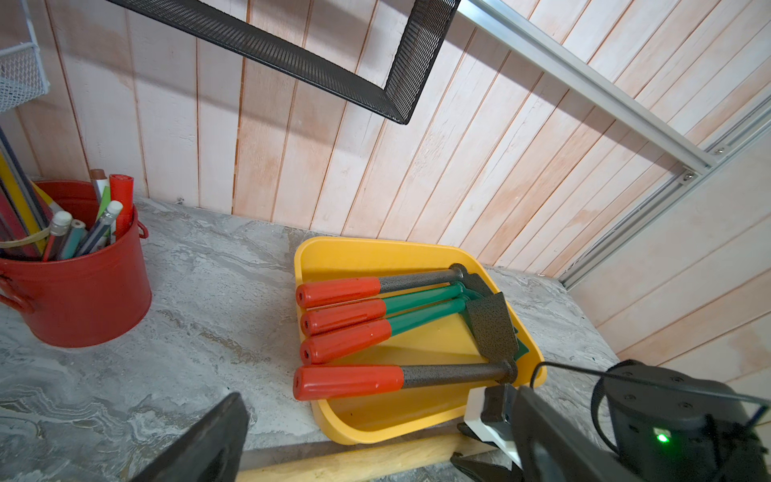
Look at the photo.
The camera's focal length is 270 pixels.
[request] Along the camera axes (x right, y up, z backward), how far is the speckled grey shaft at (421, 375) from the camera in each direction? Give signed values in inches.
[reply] (1.8, -5.1, -11.5)
